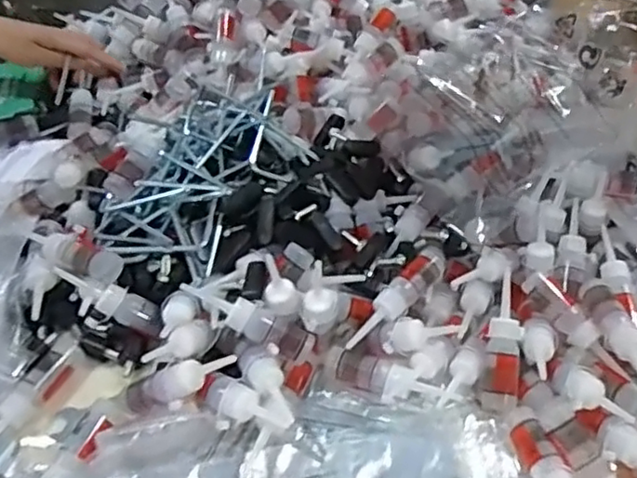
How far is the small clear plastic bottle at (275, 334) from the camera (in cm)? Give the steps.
Edge pixels: (230, 309), (311, 351)
Physical size ≈ 7.0 cm
Apparent size = √((311 - 230)² + (351 - 309)²) = 91 px
Focal length ≈ 620 px
Distance = focal length × physical size / apparent size = 620 × 7.0 / 91 = 47.7 cm
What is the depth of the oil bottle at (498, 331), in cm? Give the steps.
Edge pixels: (510, 269), (498, 412)
Physical size ≈ 11.4 cm
Apparent size = √((510 - 498)² + (412 - 269)²) = 144 px
Distance = focal length × physical size / apparent size = 620 × 11.4 / 144 = 49.1 cm
